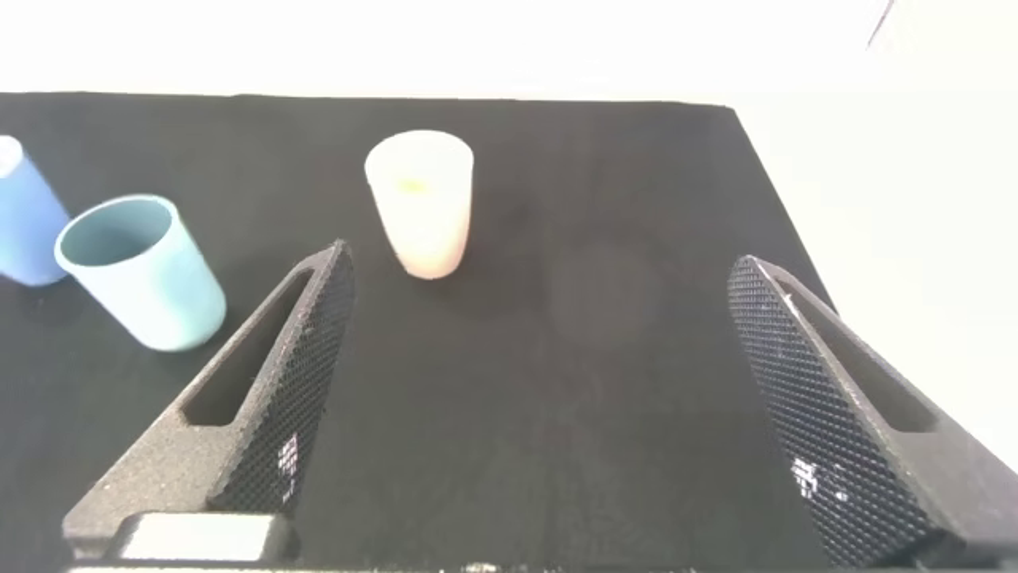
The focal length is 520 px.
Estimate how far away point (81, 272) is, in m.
0.318
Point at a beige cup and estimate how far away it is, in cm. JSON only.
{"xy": [423, 202], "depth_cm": 37.1}
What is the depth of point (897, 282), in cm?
45.1
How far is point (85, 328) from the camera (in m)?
0.406
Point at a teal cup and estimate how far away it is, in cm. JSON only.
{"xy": [143, 272], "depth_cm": 33.1}
